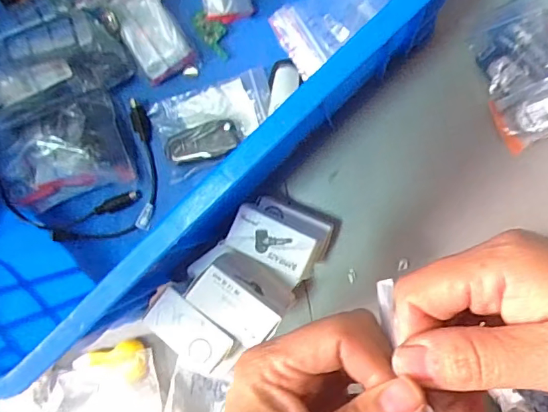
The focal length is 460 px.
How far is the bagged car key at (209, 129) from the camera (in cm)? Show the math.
Edges: (155, 132), (269, 93)
Real span ≈ 11.0 cm
Span in pixels = √((269 - 155)² + (132 - 93)²) = 120 px
Distance = focal length · real span / span in pixels = 460 · 11.0 / 120 = 42.2 cm
